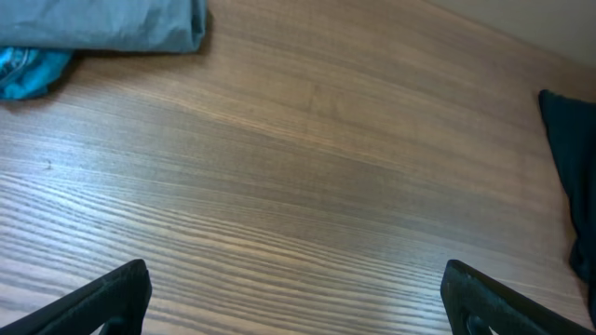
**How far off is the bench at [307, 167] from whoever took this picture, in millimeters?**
About 383 mm

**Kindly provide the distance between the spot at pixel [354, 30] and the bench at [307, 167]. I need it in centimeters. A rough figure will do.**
About 27 cm

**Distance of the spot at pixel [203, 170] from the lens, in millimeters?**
About 344 mm

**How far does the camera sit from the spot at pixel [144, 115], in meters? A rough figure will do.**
About 0.35 m

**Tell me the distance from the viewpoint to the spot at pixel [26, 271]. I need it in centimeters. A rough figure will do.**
About 27 cm

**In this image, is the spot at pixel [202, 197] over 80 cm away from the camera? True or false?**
False

